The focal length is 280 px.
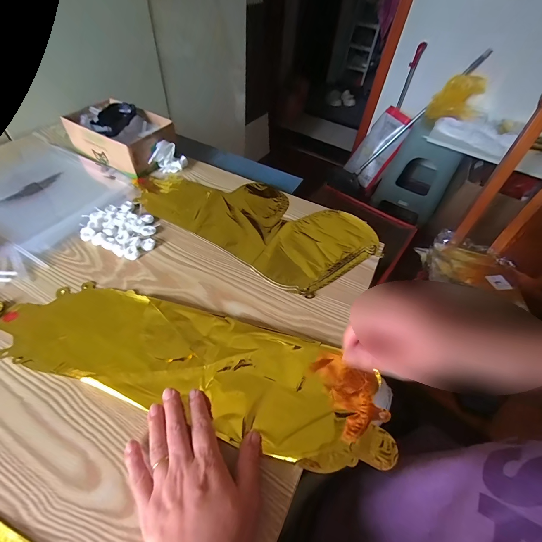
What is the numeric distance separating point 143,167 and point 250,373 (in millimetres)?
456

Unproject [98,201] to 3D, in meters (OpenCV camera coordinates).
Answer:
(-0.322, -0.129, 0.514)

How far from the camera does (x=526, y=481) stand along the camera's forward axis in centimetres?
17.2

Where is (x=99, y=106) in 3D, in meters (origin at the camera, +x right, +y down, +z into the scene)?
(-0.383, -0.367, 0.616)

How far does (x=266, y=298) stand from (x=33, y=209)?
44.0 cm

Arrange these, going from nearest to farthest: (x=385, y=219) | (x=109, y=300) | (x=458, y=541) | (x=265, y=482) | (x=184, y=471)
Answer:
(x=458, y=541)
(x=184, y=471)
(x=265, y=482)
(x=109, y=300)
(x=385, y=219)

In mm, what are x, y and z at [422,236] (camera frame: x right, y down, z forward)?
(897, -207, 1631)

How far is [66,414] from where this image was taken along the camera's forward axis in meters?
0.288

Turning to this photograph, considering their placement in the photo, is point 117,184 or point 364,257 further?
point 117,184

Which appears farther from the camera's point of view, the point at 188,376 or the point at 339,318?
the point at 339,318

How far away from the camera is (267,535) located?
0.238 meters

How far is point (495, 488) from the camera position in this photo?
0.179 metres

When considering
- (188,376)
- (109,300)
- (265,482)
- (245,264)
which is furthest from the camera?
(245,264)

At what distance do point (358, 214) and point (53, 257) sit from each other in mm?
894

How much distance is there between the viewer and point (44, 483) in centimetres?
25.2

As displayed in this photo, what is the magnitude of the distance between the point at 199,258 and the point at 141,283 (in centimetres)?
9.1

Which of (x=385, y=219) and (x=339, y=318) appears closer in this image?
(x=339, y=318)

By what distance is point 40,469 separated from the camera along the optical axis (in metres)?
0.258

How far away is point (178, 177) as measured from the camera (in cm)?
56.7

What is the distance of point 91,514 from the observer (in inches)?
9.47

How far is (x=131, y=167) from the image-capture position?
1.759 ft

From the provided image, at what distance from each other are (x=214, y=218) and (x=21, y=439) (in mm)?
366

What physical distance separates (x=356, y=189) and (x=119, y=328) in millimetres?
1998
